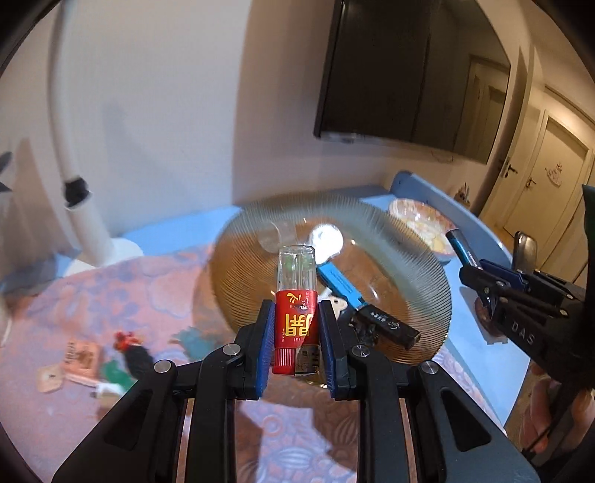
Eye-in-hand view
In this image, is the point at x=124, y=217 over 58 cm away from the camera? no
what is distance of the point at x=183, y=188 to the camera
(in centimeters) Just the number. 34.1
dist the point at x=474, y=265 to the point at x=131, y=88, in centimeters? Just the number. 44.8
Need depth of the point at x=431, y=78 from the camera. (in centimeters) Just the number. 29.6
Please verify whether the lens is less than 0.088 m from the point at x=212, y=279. no
